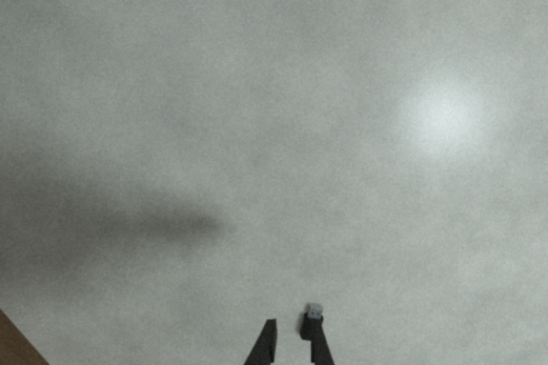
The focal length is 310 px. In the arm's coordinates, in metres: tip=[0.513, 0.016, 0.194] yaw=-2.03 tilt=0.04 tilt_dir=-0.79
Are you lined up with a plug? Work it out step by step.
Plug: pixel (305, 323)
Where the gripper would land: (300, 226)
Offset right in the picture ≈ 0.003 m
Offset up in the picture ≈ -0.096 m
Picture right, in the arm's axes = (cos(yaw), sin(yaw)) = (cos(-2.03), sin(-2.03)) = (-0.443, -0.896)
Picture up, in the arm's axes = (-sin(yaw), cos(yaw)) = (0.896, -0.443)
Move = offset right × picture right + offset up × picture up = 0.003 × (-0.443, -0.896) + (-0.096) × (0.896, -0.443) = (-0.087, 0.040) m
Goal = tip + move = (0.513, 0.016) + (-0.087, 0.040) = (0.426, 0.056) m
Length of the move = √((-0.087)² + 0.040²) = 0.096 m
Lined up (within 0.02 m)? 0.096 ≥ 0.02, so no
